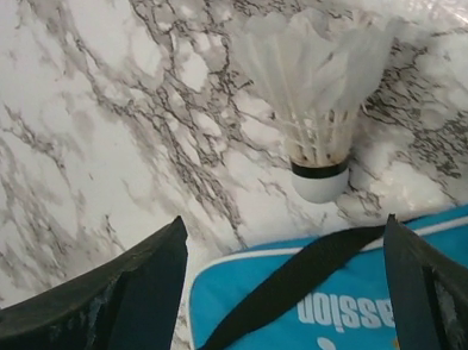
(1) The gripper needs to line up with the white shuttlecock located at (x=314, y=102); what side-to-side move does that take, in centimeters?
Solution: 1.1 cm to the right
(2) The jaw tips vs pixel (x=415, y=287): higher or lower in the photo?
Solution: higher
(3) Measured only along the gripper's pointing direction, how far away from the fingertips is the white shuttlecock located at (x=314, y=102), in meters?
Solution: around 0.054 m
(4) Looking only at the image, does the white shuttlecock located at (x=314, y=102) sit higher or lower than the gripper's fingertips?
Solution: higher
